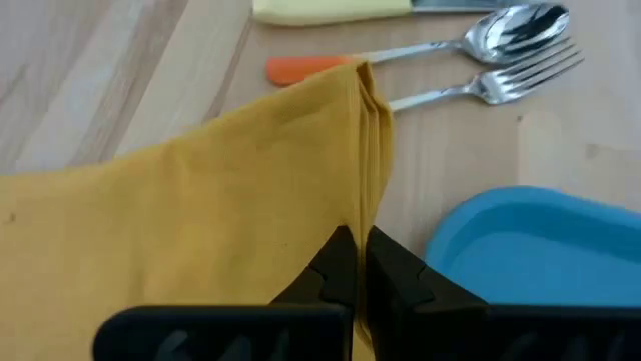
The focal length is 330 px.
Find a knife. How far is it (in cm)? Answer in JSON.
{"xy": [314, 15], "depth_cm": 21.0}
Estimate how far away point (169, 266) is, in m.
0.165
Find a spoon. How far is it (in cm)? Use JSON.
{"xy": [519, 28], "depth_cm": 20.9}
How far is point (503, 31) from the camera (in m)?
0.210
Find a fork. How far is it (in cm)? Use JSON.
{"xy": [502, 85], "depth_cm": 20.9}
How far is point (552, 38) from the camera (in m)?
0.207
